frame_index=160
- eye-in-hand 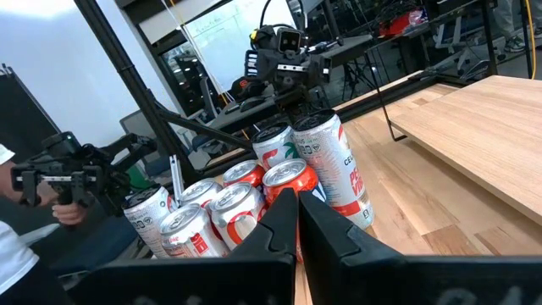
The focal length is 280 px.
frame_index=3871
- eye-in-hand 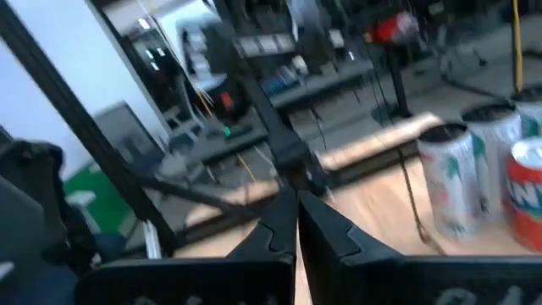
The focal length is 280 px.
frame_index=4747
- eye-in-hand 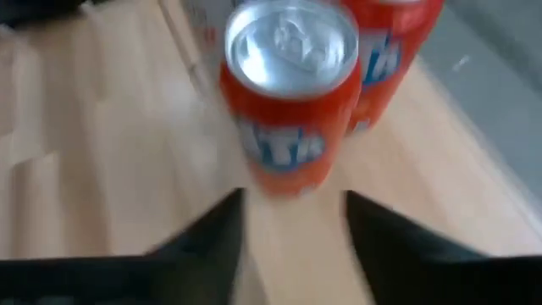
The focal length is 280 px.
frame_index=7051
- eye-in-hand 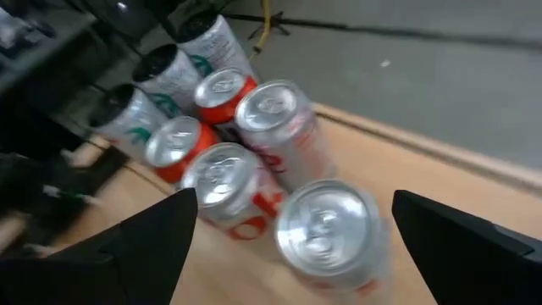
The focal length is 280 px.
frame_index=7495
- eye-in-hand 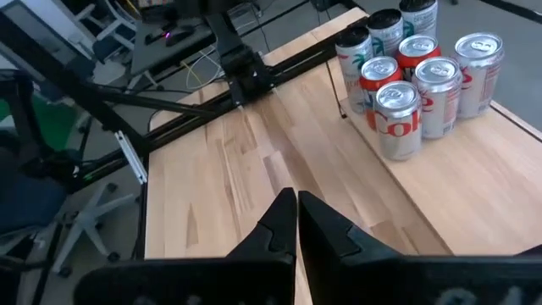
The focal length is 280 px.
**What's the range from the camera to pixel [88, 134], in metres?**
2.95

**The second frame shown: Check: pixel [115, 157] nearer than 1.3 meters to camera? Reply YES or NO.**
YES

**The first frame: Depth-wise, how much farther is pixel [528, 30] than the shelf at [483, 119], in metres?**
1.53

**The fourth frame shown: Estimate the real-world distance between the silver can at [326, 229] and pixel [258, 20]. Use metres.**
2.69

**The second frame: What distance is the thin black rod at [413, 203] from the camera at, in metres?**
0.48

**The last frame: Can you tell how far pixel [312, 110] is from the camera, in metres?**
0.67

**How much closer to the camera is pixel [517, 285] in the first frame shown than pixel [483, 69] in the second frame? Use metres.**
2.73

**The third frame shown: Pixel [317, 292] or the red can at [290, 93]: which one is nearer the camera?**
red can at [290, 93]

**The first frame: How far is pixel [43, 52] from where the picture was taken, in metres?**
2.62

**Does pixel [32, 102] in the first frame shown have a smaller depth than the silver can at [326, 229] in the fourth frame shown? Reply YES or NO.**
NO

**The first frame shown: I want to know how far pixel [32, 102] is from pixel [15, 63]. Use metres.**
0.56

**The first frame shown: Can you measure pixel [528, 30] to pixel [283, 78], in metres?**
2.32

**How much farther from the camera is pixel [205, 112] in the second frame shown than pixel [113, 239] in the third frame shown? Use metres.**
2.75

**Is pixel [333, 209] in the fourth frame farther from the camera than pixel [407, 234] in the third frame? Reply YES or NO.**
YES

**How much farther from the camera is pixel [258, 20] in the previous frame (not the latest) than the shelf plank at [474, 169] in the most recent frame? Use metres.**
2.12

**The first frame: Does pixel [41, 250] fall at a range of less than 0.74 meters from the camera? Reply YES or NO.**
NO

